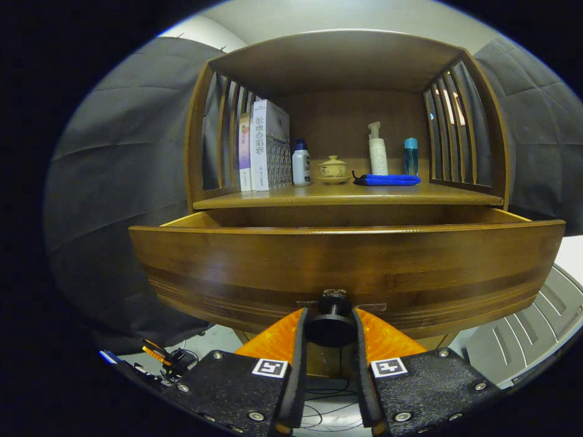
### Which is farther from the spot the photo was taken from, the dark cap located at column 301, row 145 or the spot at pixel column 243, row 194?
dark cap located at column 301, row 145

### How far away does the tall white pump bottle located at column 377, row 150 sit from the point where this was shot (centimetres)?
45.1

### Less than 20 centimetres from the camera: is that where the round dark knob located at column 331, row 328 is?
Yes

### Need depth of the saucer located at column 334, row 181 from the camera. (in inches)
18.6

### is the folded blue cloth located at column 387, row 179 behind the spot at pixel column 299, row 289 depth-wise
Yes

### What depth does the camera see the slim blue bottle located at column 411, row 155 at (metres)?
0.417

